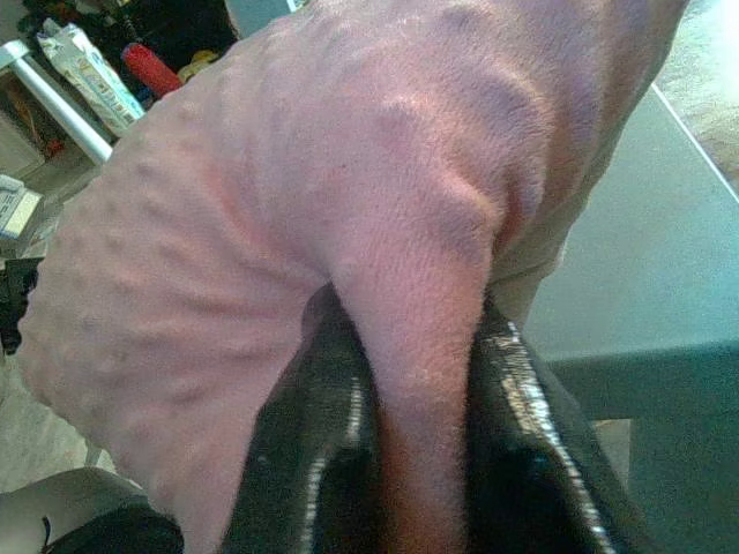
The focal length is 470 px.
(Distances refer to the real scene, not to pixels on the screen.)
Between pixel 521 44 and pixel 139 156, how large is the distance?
0.117m

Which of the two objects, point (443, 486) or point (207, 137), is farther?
point (207, 137)

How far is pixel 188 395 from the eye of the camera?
117mm

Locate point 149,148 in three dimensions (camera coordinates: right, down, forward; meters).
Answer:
(-0.068, -0.039, 0.143)

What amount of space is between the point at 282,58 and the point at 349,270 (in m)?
0.073

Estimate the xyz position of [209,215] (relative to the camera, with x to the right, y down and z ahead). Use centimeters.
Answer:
(-4.1, -1.5, 12.0)

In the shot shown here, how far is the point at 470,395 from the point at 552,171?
5.1cm

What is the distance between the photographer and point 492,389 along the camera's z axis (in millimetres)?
58

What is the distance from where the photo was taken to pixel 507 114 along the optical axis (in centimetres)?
7.7

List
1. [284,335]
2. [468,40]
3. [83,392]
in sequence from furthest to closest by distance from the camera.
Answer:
1. [83,392]
2. [284,335]
3. [468,40]

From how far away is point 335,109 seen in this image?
0.084 meters

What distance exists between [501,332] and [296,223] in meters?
0.048

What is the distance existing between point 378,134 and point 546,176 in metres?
0.036

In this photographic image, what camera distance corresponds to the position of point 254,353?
112 mm

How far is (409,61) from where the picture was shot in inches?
3.18

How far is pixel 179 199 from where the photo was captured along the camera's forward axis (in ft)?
0.418

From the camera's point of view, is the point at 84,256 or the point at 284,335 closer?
the point at 284,335

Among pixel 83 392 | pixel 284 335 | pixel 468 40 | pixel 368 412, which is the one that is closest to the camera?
pixel 368 412

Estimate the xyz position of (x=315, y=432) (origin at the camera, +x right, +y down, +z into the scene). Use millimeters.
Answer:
(-6, 19, 56)

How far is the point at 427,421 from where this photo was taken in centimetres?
6.1

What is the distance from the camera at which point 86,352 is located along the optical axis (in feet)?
0.443

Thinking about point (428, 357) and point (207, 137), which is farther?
point (207, 137)

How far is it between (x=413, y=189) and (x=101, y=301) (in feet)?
0.358
